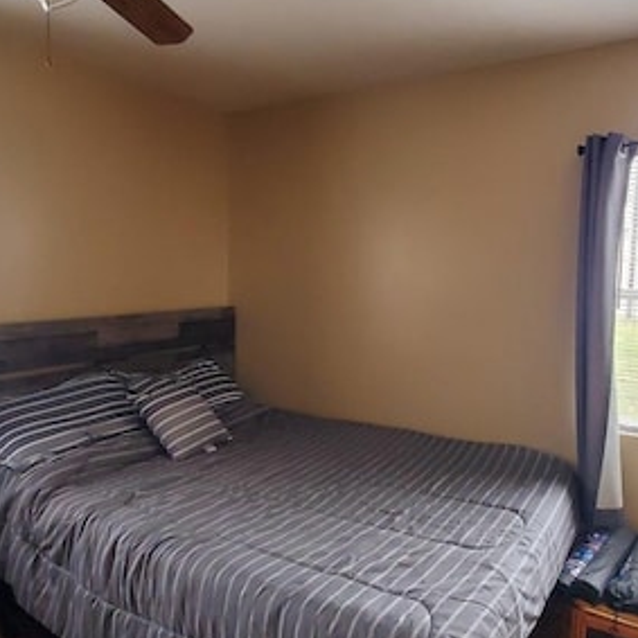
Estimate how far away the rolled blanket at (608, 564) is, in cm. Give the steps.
Endpoints: (624, 526), (582, 600)
Physical size: about 30.5 cm
Apparent size = sqrt((624 - 582)^2 + (600 - 526)^2) = 85 px
Focal length: about 590 px
Distance = focal length * physical size / apparent size = 590 * 30.5 / 85 = 211.7 cm
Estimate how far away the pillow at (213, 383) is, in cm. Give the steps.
Endpoints: (191, 361), (235, 403)
Physical size: about 32.3 cm
Apparent size = sqrt((235 - 191)^2 + (403 - 361)^2) = 61 px
Distance = focal length * physical size / apparent size = 590 * 32.3 / 61 = 312.4 cm
